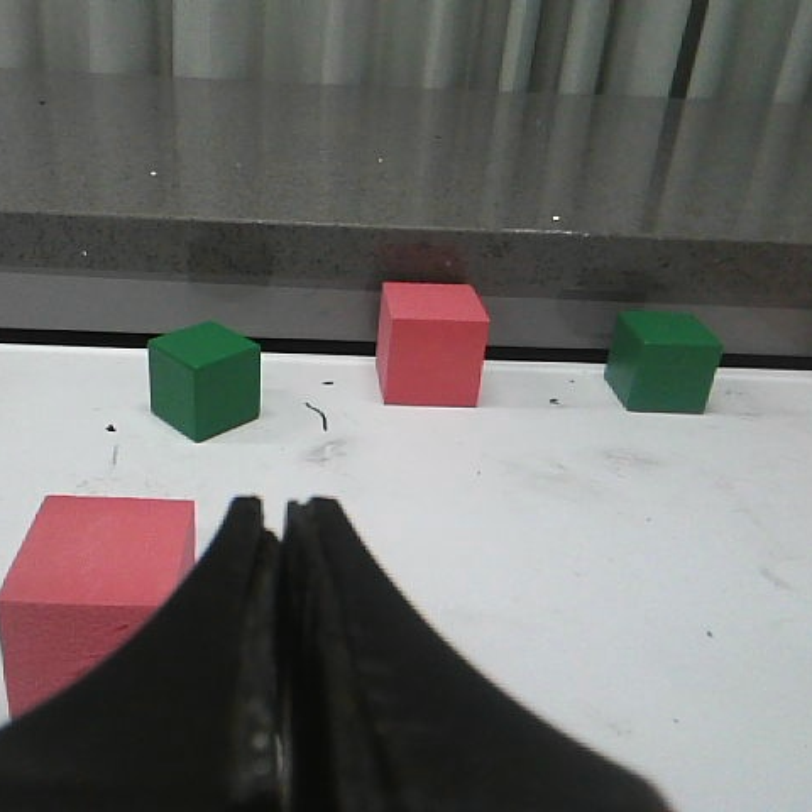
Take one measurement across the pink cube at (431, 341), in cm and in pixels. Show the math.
Actual span ≈ 8.0 cm
Opposite edges: (429, 405), (434, 285)
Span in pixels = √((434 − 429)² + (405 − 285)²) = 120 px
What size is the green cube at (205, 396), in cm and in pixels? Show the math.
Actual span ≈ 7.0 cm
Opposite edges: (202, 324), (208, 437)
Span in pixels = √((208 − 202)² + (437 − 324)²) = 113 px
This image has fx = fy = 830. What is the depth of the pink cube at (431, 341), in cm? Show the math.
Distance = focal length × actual span ÷ span in pixels = 830 × 8.0 ÷ 120 = 55.3 cm
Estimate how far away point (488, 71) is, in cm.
115.2
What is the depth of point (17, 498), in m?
0.43
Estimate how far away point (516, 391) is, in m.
0.56
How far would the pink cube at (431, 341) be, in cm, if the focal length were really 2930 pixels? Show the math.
Distance = focal length × actual span ÷ span in pixels = 2930 × 8.0 ÷ 120 = 195.3 cm
